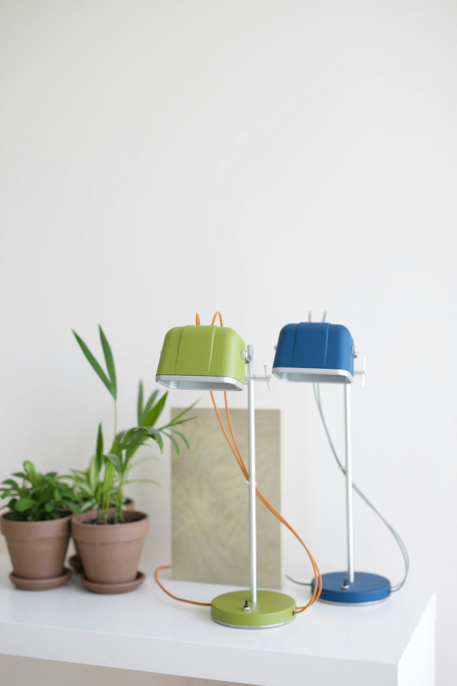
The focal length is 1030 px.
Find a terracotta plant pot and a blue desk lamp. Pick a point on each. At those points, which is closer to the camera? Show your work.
Terracotta plant pot: at (110, 551), depth ~ 171.6 cm
Blue desk lamp: at (330, 367), depth ~ 153.3 cm
Depths: 153.3 < 171.6
Answer: blue desk lamp
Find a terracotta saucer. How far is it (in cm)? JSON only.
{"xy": [113, 586], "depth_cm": 172.6}
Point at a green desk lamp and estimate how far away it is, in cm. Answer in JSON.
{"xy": [225, 372], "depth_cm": 150.0}
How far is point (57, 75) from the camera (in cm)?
205.9
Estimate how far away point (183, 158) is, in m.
1.959
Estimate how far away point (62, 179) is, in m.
2.046
